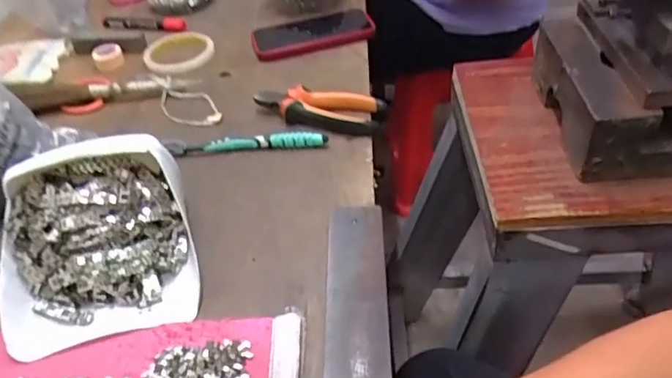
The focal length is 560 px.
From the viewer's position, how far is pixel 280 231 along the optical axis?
52.5cm

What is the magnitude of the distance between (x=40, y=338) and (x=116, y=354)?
6.6 cm

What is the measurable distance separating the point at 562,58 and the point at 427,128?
906mm

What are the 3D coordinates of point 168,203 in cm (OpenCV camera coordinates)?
(-15.0, 1.3, 50.0)

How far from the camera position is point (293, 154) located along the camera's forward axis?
23.80 inches

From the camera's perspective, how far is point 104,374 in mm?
416

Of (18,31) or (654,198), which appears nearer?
(654,198)

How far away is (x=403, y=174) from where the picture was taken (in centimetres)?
164.1

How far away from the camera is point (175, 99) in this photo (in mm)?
707

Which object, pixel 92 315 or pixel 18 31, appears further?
pixel 18 31

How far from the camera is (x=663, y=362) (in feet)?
1.132

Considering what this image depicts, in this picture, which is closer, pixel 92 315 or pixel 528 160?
pixel 92 315

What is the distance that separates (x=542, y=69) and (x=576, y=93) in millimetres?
82

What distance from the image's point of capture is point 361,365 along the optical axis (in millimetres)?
406

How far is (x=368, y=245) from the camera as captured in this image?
486 millimetres

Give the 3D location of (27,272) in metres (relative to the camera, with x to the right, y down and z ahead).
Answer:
(-0.255, 0.069, 0.461)

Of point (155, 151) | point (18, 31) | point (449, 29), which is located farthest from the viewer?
point (449, 29)

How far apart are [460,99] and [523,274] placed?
0.239 m

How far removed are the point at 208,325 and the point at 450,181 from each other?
0.537 m

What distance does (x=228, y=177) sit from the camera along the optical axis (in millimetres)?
574

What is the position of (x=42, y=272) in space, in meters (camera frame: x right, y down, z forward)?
(-0.240, 0.068, 0.456)

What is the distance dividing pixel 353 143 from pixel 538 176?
20.0cm

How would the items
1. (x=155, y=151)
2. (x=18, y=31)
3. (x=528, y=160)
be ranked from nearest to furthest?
(x=155, y=151)
(x=528, y=160)
(x=18, y=31)
